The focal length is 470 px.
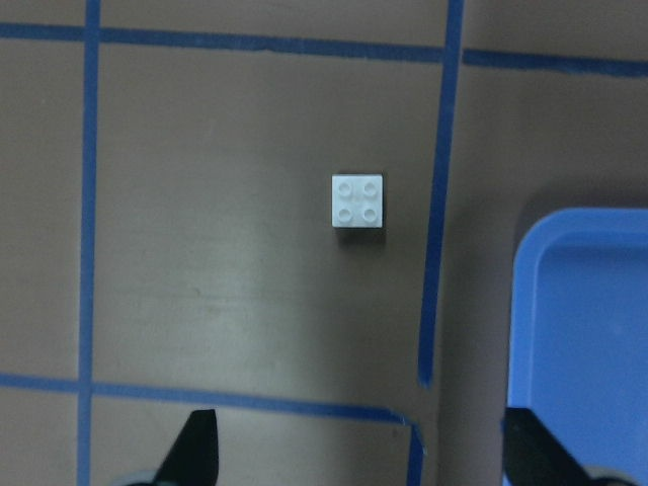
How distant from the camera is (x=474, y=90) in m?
0.305

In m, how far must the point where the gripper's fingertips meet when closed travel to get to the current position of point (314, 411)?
0.187

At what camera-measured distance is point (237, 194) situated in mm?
321

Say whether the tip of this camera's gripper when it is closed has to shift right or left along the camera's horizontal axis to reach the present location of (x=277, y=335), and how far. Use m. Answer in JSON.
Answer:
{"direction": "left", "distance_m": 0.047}

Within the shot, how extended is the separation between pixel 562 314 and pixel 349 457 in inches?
7.04

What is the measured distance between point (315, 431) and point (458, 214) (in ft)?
0.603

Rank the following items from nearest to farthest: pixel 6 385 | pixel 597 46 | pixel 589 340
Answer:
pixel 597 46, pixel 589 340, pixel 6 385

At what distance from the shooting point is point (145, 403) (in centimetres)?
34.1

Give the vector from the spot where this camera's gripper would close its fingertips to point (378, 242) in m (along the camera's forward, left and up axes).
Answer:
(0.160, -0.023, 0.059)

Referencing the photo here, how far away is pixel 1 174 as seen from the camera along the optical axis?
0.327 m

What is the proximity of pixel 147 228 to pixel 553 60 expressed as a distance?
29.2 cm

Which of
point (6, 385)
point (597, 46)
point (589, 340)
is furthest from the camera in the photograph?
point (6, 385)

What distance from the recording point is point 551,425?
1.071 feet

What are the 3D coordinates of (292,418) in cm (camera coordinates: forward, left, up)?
(33.7, 2.5, -12.5)

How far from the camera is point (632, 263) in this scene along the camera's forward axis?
1.019ft

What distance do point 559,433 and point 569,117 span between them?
0.215 meters

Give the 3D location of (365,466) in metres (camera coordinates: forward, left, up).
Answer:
(0.338, -0.028, -0.159)

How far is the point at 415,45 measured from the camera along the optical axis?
0.997 ft

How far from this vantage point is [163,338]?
0.335 m

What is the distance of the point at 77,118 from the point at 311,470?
297 millimetres

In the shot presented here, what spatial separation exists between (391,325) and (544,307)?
103mm

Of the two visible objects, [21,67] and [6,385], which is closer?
[21,67]

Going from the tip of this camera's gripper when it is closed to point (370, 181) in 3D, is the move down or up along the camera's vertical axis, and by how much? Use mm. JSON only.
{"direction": "up", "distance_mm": 98}

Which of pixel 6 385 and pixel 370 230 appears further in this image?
pixel 6 385

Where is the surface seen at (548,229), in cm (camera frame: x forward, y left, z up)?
(28.1, -13.3, 0.9)

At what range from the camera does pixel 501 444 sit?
0.331m

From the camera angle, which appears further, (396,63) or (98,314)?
(98,314)
